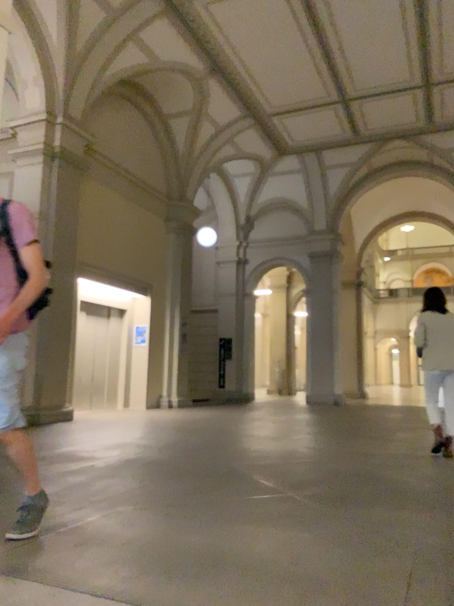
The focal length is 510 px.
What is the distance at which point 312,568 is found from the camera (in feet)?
6.81

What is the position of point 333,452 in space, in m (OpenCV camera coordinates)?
(0.98, 1.41, 4.75)

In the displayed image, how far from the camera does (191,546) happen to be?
229 centimetres

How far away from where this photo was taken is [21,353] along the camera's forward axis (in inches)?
89.5

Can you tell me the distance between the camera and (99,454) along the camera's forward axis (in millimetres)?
4422

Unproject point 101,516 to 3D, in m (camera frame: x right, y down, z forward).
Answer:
(-0.67, 1.15, 2.72)

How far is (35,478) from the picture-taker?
2496 mm

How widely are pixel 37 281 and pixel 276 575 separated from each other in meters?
1.62

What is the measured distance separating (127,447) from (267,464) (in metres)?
1.40

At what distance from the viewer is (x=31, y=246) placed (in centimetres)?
232

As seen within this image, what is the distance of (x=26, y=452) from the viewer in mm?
2389

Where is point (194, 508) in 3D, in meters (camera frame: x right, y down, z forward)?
(-0.19, 1.18, 2.89)

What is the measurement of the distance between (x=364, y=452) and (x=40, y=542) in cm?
325

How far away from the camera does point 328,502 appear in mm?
3098

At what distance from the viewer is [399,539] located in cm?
244
